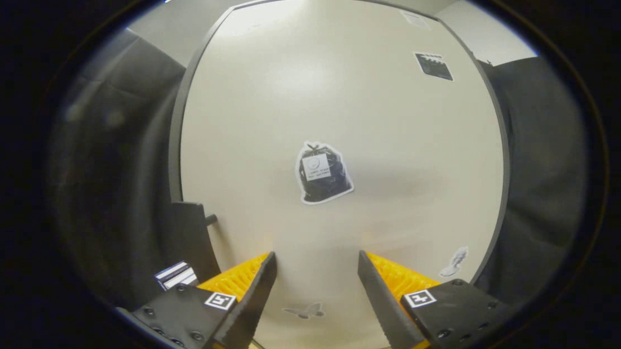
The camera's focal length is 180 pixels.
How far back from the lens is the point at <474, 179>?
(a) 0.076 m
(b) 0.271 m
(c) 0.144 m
(c) 0.144 m
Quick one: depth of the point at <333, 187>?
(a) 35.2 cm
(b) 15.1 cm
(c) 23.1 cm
(b) 15.1 cm
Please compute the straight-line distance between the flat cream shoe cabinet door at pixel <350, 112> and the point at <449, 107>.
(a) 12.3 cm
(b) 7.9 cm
(a) 12.3 cm
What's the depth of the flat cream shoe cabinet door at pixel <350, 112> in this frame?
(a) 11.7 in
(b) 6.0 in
(b) 6.0 in
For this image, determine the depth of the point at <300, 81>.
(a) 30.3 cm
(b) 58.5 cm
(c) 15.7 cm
(c) 15.7 cm
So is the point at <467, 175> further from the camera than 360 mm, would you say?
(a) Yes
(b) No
(b) No
